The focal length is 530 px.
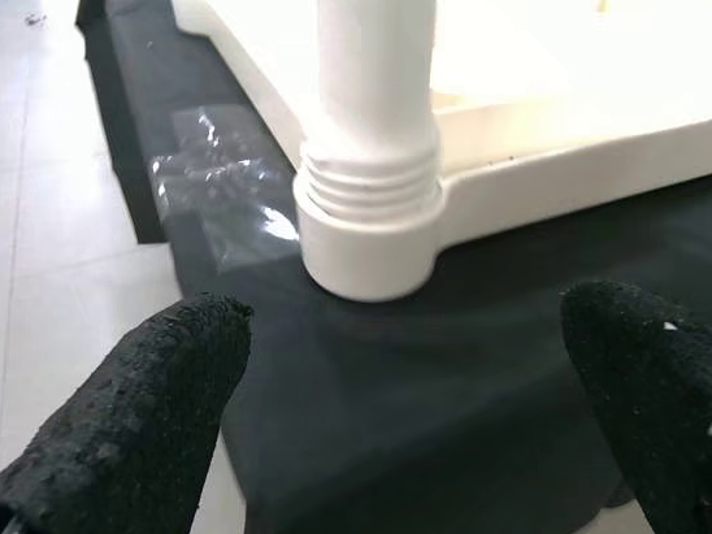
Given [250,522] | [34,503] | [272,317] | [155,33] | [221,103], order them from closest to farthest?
[34,503], [250,522], [272,317], [221,103], [155,33]

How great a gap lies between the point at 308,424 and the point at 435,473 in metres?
0.040

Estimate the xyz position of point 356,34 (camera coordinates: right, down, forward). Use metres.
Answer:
(0.000, -0.063, 0.141)

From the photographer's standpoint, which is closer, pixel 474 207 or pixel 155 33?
pixel 474 207

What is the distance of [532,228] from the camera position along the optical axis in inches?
8.49

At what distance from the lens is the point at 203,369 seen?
80 millimetres

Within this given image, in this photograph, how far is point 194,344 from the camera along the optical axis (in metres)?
0.078

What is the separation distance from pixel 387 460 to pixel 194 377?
8.3cm

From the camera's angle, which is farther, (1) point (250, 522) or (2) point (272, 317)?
(2) point (272, 317)

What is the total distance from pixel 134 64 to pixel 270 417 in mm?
298

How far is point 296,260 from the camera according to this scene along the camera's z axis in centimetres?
20.0

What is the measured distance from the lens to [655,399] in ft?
0.230

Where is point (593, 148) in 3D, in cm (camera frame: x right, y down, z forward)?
(9.5, -4.7, 20.7)

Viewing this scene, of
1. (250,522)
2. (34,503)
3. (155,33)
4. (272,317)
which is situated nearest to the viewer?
(34,503)

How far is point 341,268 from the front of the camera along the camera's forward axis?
178mm

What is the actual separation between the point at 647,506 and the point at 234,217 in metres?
0.180

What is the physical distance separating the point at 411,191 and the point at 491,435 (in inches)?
3.10

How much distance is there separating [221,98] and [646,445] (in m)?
0.289

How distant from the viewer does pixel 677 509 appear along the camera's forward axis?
0.069 metres

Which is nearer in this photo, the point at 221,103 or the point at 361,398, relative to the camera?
the point at 361,398

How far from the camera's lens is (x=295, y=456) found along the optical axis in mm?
142

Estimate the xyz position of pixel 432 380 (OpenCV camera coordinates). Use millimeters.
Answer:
(23, 34, 160)

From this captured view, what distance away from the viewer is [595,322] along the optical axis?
0.088 metres
